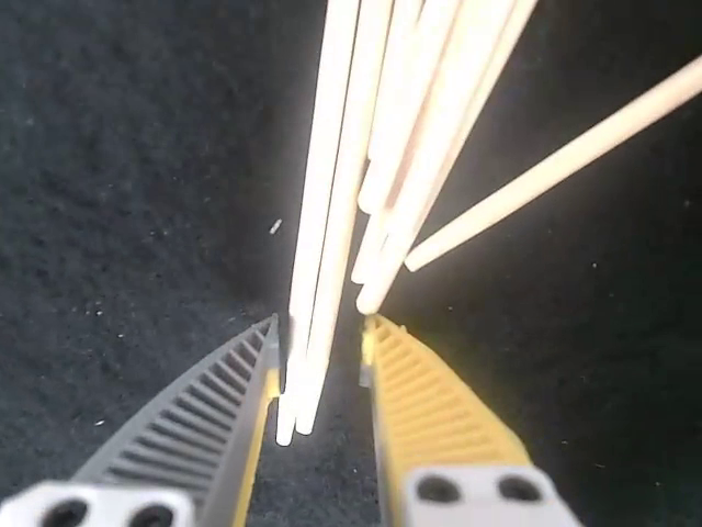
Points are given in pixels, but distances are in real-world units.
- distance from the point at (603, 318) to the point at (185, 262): 101 mm
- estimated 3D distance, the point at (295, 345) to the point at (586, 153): 80 mm
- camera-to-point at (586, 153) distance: 109 mm
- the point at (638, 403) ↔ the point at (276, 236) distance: 102 mm
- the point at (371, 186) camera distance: 111 mm
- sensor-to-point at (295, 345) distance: 124 mm
